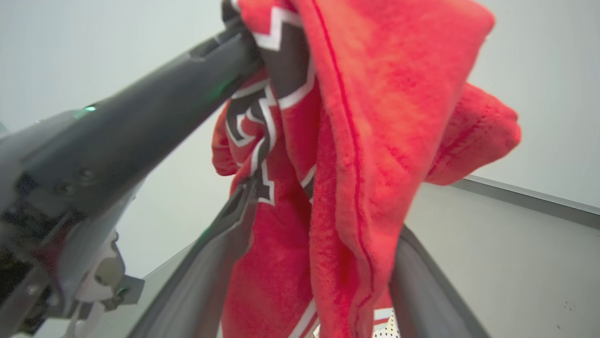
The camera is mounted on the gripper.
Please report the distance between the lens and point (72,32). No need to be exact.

43 centimetres

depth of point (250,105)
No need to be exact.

10 centimetres

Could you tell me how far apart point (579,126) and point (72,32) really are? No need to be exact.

103 centimetres

